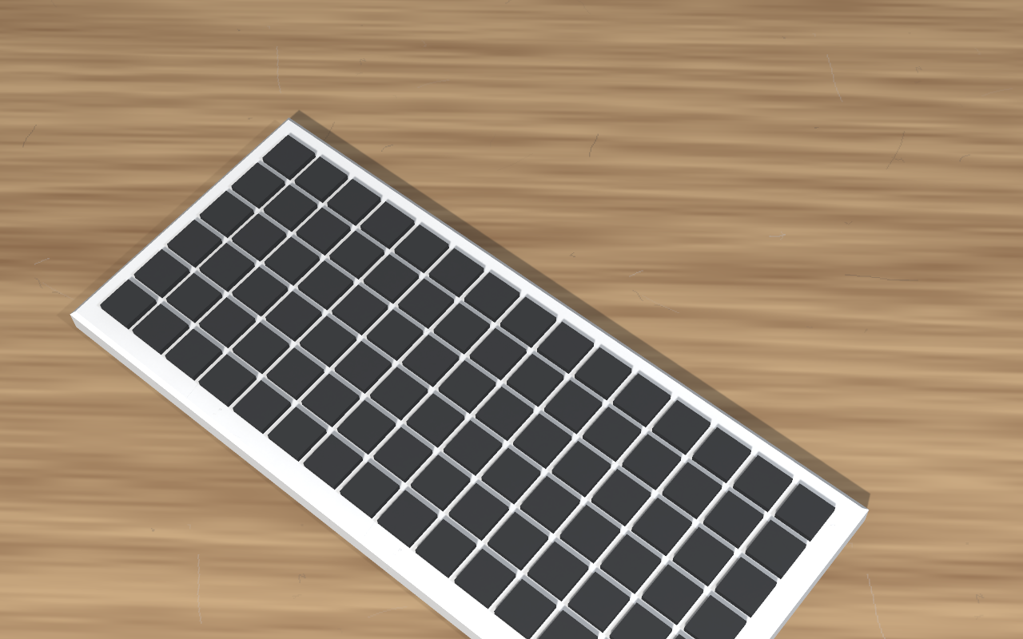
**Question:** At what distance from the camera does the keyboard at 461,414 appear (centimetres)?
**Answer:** 61.9 cm

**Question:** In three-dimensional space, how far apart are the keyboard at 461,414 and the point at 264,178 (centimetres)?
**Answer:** 14.4 cm

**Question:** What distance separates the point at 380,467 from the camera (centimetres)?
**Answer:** 61.2 cm

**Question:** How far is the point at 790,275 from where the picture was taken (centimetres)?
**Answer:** 66.8 cm

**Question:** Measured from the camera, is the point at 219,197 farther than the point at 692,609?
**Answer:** yes

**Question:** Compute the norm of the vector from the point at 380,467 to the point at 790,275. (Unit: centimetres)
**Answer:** 19.1 cm

